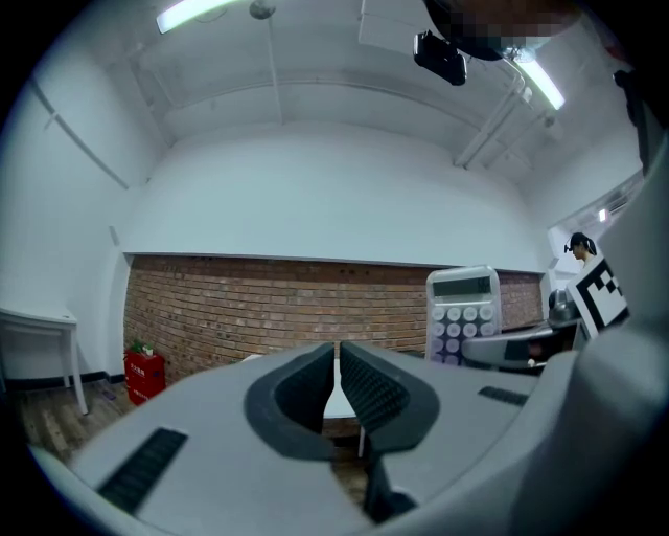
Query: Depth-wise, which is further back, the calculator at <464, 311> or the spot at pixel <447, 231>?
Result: the spot at pixel <447, 231>
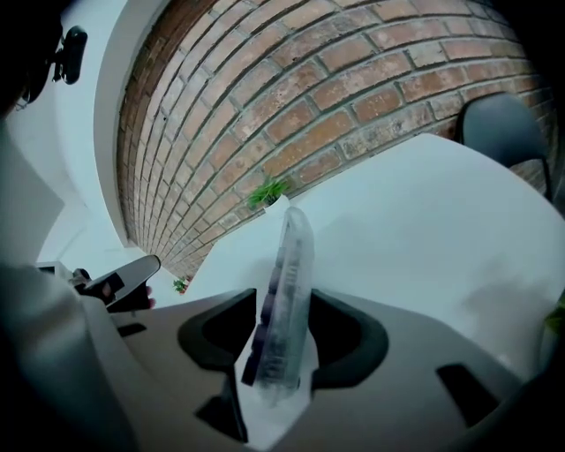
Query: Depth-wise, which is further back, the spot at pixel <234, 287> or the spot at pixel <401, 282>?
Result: the spot at pixel <234, 287>
